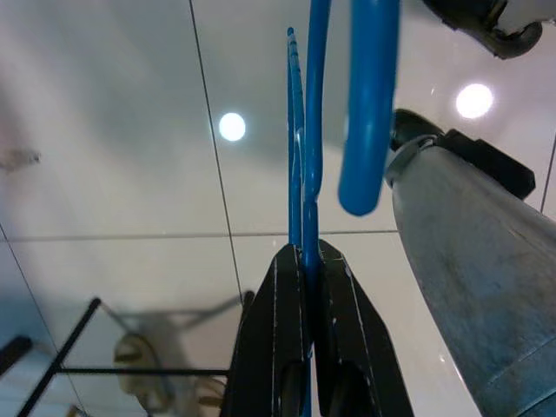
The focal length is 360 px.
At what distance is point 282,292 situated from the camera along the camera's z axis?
7.8 cm

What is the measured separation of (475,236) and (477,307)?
0.04 metres

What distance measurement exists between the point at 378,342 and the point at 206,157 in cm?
70.7

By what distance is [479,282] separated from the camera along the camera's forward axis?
14.9 cm

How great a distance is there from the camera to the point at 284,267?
0.09 m

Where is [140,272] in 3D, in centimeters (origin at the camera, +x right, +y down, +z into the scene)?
(-34.4, 15.7, 87.4)

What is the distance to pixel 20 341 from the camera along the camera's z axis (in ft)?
3.32

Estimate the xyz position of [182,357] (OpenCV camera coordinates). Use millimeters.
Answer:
(-262, 399, 947)

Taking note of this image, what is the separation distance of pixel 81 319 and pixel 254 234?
524mm

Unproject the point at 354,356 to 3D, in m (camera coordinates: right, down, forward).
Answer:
(0.014, 0.027, 0.065)

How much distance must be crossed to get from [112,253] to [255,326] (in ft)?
2.94

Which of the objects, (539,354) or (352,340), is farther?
(539,354)

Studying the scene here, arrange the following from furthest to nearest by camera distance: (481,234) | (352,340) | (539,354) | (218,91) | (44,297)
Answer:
(44,297)
(218,91)
(481,234)
(539,354)
(352,340)

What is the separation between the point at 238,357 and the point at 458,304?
0.414 feet

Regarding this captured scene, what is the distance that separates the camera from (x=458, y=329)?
152mm

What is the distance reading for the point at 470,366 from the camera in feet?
0.45

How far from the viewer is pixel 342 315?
0.07 m

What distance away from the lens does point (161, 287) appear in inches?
34.58

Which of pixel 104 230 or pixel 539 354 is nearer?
pixel 539 354

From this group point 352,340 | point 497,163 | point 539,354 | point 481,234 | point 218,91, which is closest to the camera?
point 352,340

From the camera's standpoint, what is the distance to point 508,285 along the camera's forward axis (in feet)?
0.45

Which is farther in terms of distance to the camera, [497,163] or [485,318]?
[497,163]

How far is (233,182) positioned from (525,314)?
25.52 inches
